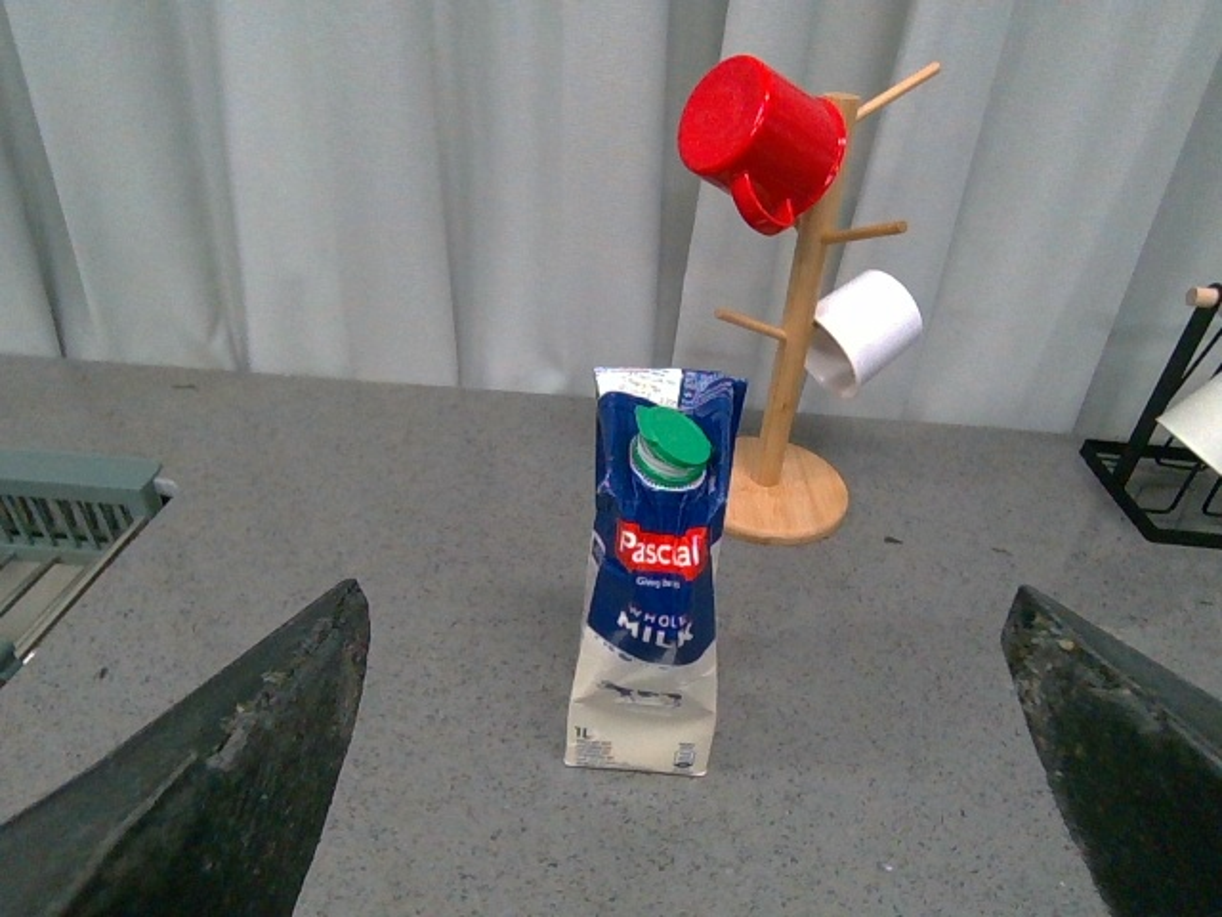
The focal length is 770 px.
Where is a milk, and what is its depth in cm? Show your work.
Position in the image: (652, 595)
Edges: (587, 565), (715, 576)
Apparent span = sqrt((715 - 587)^2 + (576 - 565)^2) = 128 px
Real span: about 5.3 cm
Depth = focal length * real span / apparent span = 770 * 5.3 / 128 = 31.9 cm
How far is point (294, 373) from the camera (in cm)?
73.2
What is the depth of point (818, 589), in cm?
51.9
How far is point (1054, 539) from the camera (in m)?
0.581
